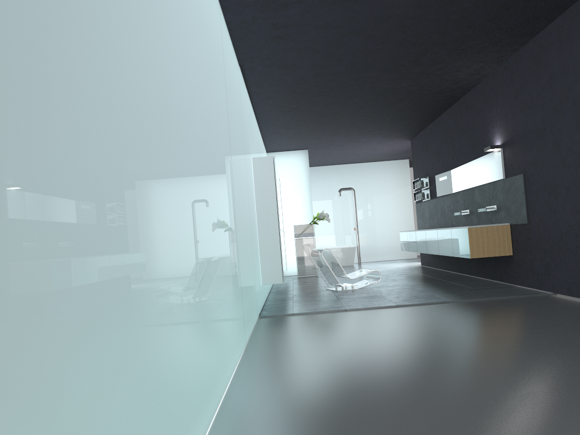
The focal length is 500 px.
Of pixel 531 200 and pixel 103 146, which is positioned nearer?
pixel 103 146

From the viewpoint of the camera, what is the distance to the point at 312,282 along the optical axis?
12299 millimetres

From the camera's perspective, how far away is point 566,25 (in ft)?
21.5

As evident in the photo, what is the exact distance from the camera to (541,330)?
201 inches

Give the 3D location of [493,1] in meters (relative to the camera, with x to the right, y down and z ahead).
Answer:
(2.47, -2.75, 6.10)

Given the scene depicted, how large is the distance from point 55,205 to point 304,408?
2.50 meters

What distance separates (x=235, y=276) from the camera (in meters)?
5.02

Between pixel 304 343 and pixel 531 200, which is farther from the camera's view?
pixel 531 200

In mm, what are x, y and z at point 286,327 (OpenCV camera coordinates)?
(-48, 1275, 6489)

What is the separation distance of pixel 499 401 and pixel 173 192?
238cm

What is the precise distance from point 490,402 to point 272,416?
4.54 ft

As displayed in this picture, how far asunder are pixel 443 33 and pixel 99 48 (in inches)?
248

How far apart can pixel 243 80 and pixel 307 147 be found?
22.6 ft

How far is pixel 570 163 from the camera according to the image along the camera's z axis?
672 centimetres

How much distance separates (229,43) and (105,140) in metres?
5.10

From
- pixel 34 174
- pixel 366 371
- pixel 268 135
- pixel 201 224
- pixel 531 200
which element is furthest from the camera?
pixel 268 135

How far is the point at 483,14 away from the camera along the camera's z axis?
21.1ft

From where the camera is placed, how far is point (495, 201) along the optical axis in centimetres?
920

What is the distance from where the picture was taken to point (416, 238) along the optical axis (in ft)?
40.8

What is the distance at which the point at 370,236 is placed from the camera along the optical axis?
19.0 metres

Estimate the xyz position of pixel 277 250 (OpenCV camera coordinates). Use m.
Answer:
(-0.22, 0.38, 8.68)

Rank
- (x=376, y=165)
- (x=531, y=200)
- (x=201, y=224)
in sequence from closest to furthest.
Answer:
1. (x=201, y=224)
2. (x=531, y=200)
3. (x=376, y=165)

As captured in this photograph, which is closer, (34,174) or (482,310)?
(34,174)
